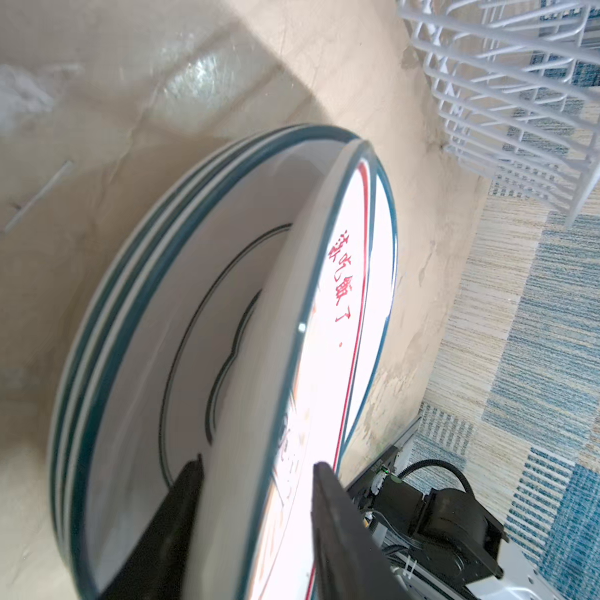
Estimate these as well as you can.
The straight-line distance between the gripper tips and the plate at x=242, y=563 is 3.3 cm.
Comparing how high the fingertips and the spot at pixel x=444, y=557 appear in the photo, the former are higher.
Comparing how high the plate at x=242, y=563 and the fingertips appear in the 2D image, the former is lower.
